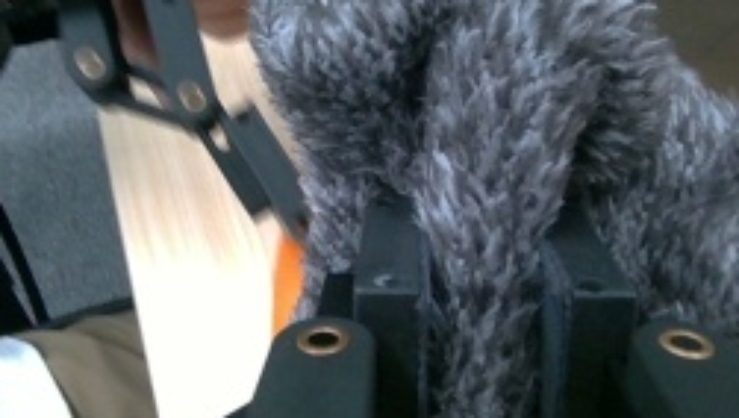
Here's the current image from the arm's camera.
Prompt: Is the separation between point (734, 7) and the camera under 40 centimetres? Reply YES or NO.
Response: YES

